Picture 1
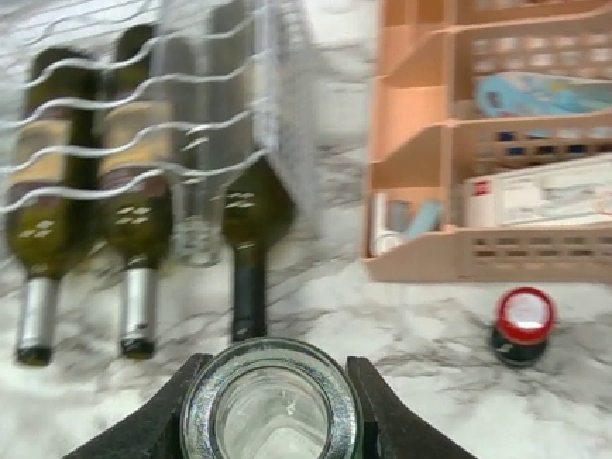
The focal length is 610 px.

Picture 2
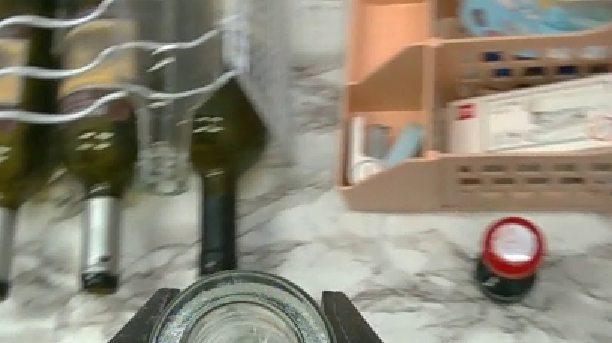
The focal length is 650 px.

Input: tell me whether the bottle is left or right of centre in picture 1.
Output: Left.
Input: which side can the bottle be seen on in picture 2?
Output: Left.
